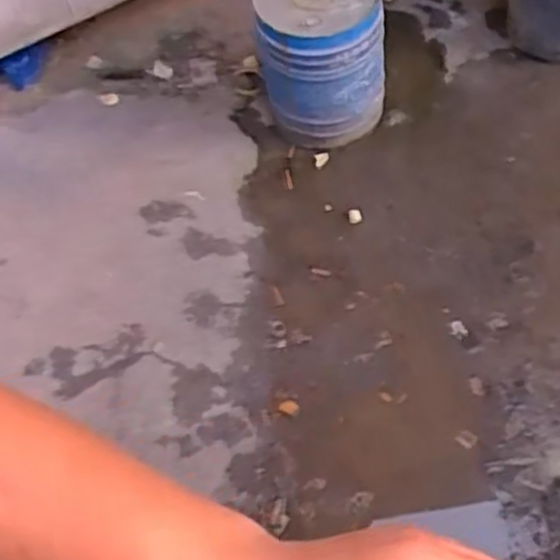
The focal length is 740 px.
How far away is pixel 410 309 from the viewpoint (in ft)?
4.996

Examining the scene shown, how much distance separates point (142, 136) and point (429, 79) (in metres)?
0.734

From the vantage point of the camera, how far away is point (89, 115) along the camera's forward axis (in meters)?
1.869

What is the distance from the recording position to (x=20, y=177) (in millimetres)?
1634

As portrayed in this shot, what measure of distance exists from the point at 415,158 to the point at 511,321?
0.488 m

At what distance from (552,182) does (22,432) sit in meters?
1.520

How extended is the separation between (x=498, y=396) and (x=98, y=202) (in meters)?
0.933

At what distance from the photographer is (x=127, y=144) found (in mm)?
1723

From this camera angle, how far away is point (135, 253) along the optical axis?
1.598 m

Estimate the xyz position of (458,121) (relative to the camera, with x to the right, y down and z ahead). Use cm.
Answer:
(45.1, -40.0, 179.4)

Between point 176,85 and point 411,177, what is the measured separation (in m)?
0.663

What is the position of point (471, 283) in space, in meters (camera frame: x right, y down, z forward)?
(0.403, 0.006, 1.515)

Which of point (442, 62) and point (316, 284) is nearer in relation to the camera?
point (316, 284)

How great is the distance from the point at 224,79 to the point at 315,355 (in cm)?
79.7

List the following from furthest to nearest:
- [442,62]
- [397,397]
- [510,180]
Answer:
[442,62], [510,180], [397,397]

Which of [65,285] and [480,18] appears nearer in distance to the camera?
[65,285]

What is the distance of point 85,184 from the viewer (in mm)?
1651

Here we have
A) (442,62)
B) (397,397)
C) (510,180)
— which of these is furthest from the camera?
(442,62)

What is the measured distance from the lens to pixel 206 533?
12.13 inches

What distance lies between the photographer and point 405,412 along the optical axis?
4.747 feet

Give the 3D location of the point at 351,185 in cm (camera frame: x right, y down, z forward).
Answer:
(17.0, -22.4, 171.3)

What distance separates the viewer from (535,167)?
1682 millimetres
